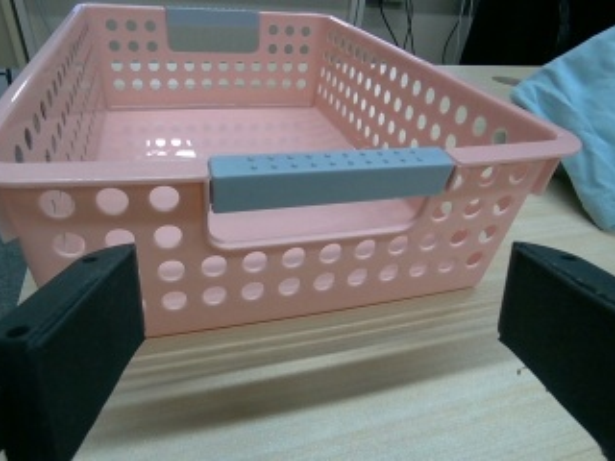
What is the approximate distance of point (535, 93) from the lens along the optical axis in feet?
1.104

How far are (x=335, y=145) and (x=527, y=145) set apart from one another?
19.4 centimetres

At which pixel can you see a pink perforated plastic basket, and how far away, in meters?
(120, 173), 0.109 meters

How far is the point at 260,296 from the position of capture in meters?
0.166

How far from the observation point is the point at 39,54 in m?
0.187

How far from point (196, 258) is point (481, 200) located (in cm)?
11.3

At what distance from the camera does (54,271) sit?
4.85 inches

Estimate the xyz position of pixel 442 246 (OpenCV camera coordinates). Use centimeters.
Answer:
(5.8, 0.7, 18.1)

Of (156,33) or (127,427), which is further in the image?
(156,33)

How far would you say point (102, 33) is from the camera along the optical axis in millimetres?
324

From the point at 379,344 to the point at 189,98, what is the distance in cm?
28.9

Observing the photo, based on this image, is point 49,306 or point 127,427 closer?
point 49,306

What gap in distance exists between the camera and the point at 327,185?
0.412ft

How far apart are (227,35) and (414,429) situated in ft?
1.099

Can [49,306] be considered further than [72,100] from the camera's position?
No

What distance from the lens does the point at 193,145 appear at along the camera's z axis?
0.310 metres

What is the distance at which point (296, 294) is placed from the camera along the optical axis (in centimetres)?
17.2

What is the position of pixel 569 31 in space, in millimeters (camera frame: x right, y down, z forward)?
(852, -648, 1388)
